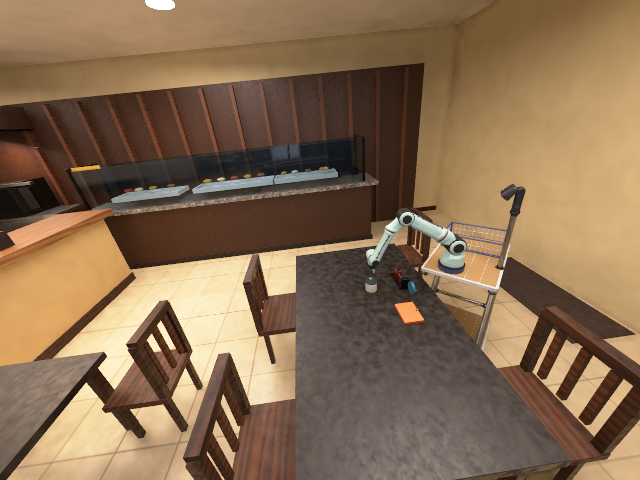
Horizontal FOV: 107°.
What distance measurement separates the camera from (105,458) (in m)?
1.706

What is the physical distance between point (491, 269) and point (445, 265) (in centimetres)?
31.5

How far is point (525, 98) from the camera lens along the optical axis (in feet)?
9.691

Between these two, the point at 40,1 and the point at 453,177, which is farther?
the point at 453,177

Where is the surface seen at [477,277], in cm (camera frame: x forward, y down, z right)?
(159.2, 25.0, 105.0)

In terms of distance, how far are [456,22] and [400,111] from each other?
152.2cm

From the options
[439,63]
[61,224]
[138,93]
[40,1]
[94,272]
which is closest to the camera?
[40,1]

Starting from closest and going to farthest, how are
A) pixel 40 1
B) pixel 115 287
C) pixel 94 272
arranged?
pixel 40 1 < pixel 94 272 < pixel 115 287

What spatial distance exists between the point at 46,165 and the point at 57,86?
1276mm

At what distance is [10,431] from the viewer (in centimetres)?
121.9

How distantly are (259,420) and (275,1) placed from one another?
12.668 feet

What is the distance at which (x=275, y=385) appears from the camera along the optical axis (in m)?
2.066

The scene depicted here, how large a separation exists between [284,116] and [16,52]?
357.4 centimetres

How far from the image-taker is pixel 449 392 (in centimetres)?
116.3

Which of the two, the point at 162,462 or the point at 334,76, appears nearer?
the point at 162,462

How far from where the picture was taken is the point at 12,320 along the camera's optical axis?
2300mm

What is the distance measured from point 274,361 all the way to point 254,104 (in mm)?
3835

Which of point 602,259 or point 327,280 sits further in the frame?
point 602,259

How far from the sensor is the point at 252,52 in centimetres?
385.6

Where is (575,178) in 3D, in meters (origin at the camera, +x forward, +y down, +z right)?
(2.521, -0.650, 2.699)

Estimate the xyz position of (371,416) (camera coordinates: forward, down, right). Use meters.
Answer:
(1.103, 0.816, 0.238)

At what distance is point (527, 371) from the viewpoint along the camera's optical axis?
4.963ft

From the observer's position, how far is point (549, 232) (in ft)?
9.407
